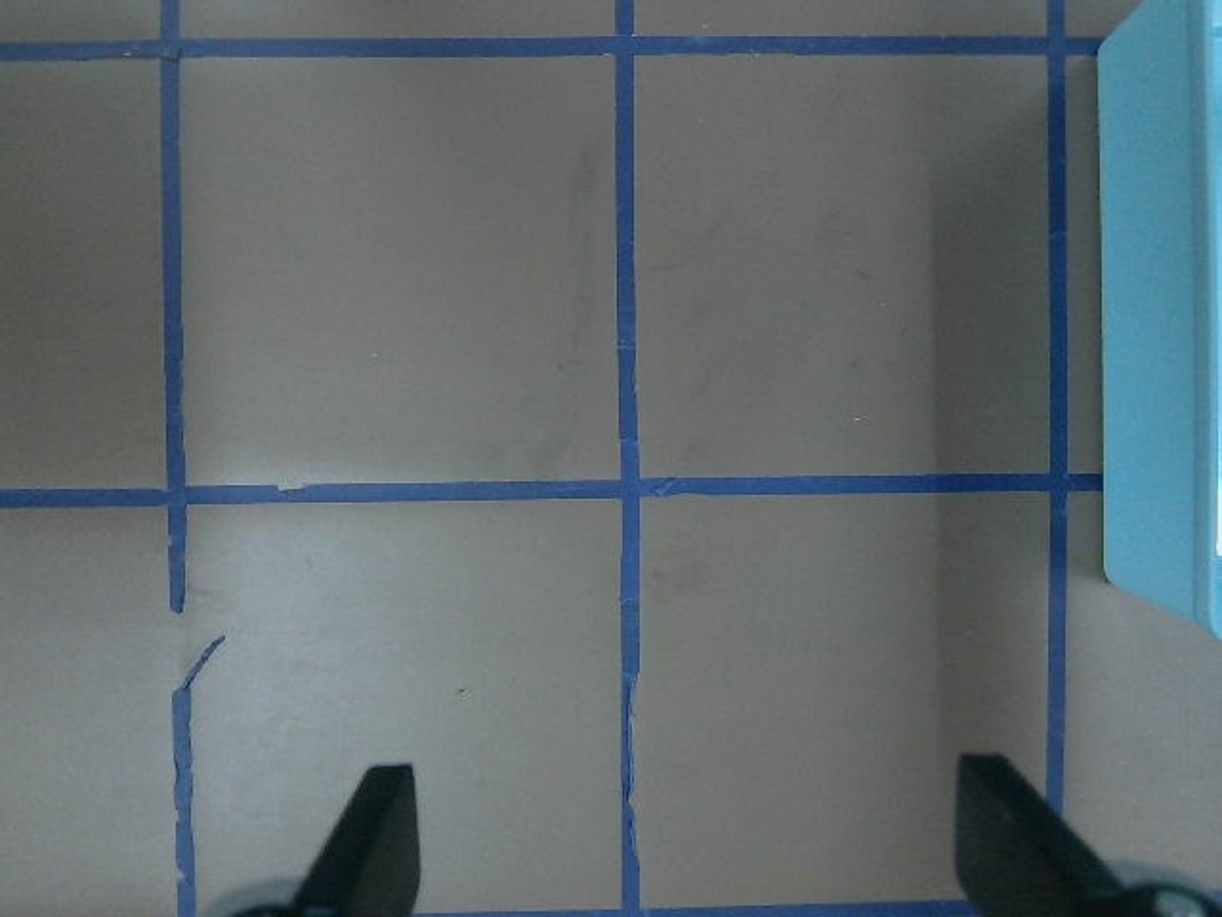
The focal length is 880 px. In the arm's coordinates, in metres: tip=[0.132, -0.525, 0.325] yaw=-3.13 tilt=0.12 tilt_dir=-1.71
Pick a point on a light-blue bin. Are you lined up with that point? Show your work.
Light-blue bin: pixel (1159, 151)
Where the gripper would land: (629, 580)
Error right in the image ~ 0.261 m
Error up in the image ~ 0.210 m
Image right, in the arm's axes = (cos(yaw), sin(yaw)) = (cos(-3.13), sin(-3.13)) = (-1.000, -0.012)
Image up, in the arm's axes = (-sin(yaw), cos(yaw)) = (0.012, -1.000)
Move = error right * image right + error up * image up = 0.261 * (-1.000, -0.012) + 0.210 * (0.012, -1.000) = (-0.258, -0.213) m
Target = tip + move = (0.132, -0.525) + (-0.258, -0.213) = (-0.126, -0.738) m
Length of the move = sqrt((-0.258)**2 + (-0.213)**2) = 0.335 m
Lined up (within 0.02 m)? 0.335 >= 0.02, so no
